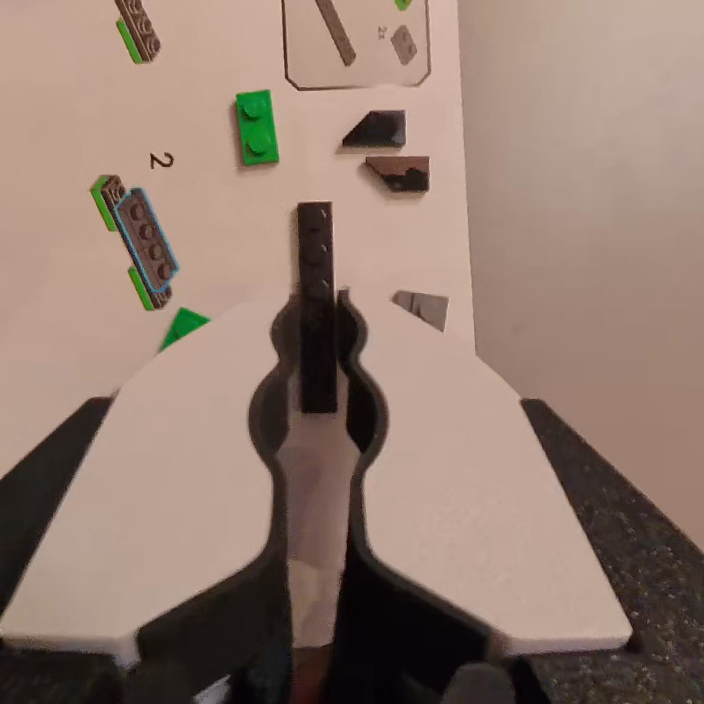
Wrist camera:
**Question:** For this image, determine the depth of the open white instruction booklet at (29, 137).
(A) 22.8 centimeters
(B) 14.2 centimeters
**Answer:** B

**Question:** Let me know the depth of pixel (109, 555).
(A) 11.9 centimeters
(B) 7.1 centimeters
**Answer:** B

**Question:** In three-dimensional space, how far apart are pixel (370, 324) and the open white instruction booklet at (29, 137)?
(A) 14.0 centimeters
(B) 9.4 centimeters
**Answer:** B

